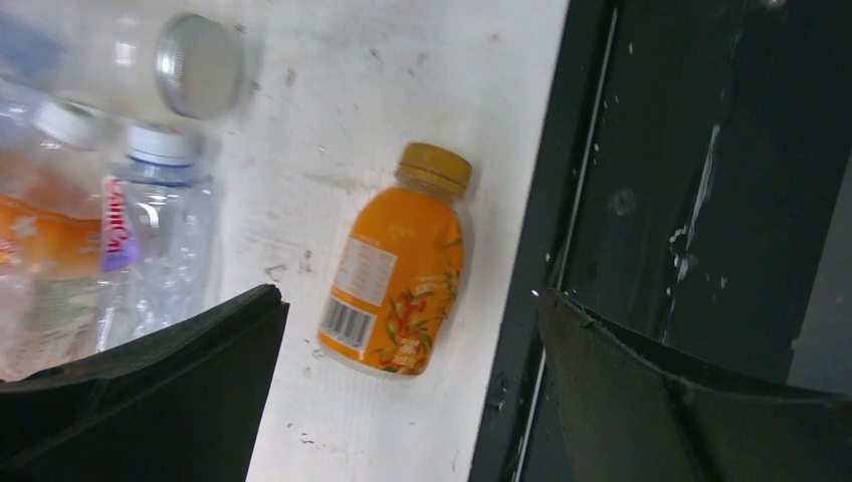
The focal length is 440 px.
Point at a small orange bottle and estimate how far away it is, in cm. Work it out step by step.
Position in the image: (395, 290)
Edges: (370, 366), (440, 149)
Apparent size = √((440 − 370)² + (366 − 149)²) = 228 px
True size ≈ 11.5 cm
Depth = focal length × true size / apparent size = 440 × 11.5 / 228 = 22.2 cm
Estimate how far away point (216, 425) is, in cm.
10.1
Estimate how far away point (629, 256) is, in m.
0.252
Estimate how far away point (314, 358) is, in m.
0.282
